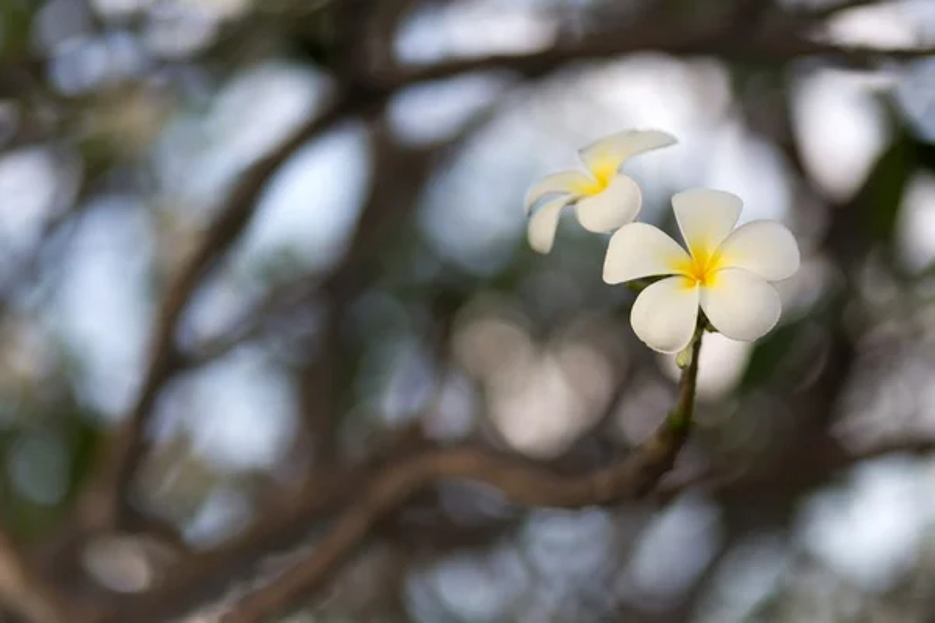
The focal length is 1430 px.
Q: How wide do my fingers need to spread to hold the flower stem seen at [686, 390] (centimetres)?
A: 0.7 cm.
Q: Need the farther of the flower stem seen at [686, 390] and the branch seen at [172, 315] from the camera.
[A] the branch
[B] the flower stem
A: [A] the branch
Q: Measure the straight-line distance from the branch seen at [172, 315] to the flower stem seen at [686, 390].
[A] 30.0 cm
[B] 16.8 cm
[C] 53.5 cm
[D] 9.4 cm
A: [C] 53.5 cm
